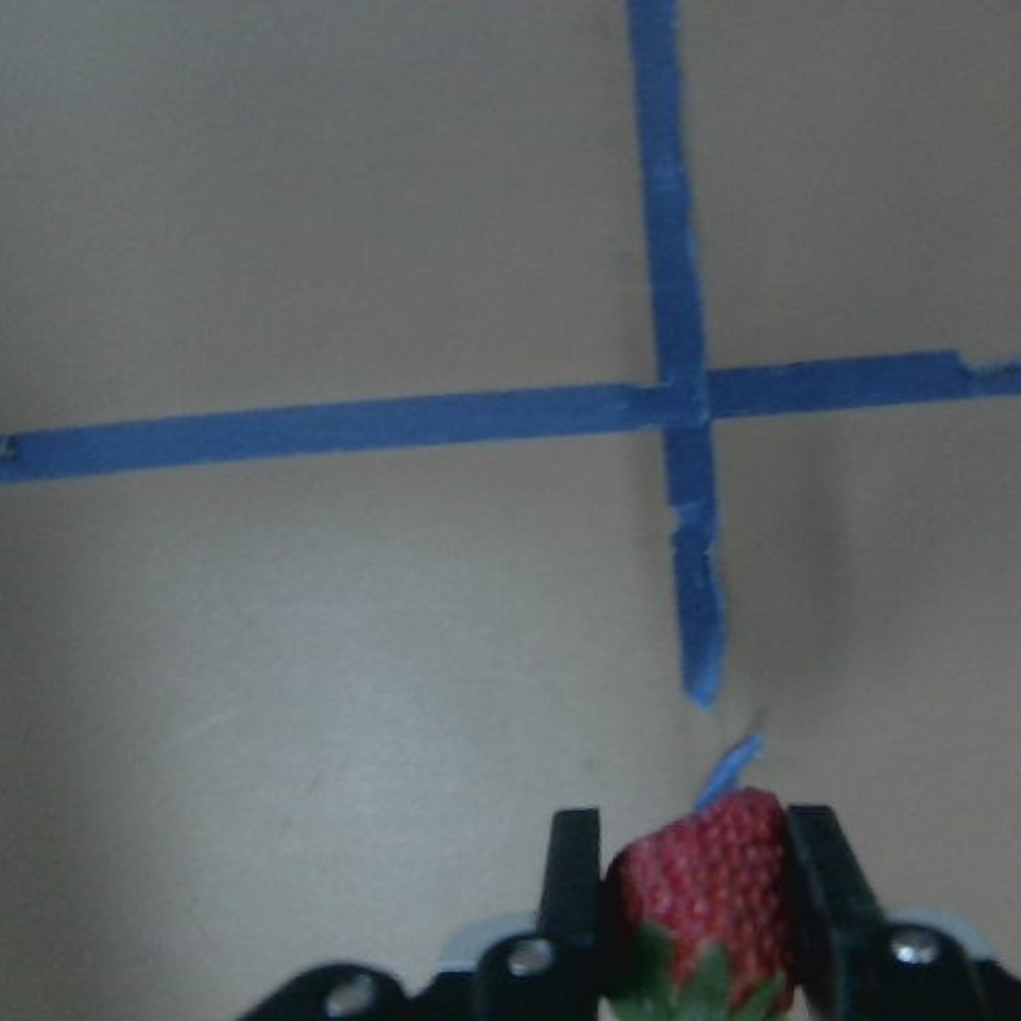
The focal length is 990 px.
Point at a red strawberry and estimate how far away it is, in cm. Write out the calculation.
Location: (696, 888)
Edge pixels: (614, 910), (784, 903)
Apparent size = √((784 - 614)² + (910 - 903)²) = 170 px
Physical size ≈ 2.4 cm
Depth = focal length · physical size / apparent size = 990 · 2.4 / 170 = 14.0 cm
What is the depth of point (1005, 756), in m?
0.203
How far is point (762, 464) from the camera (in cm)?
19.6
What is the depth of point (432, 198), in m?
0.191
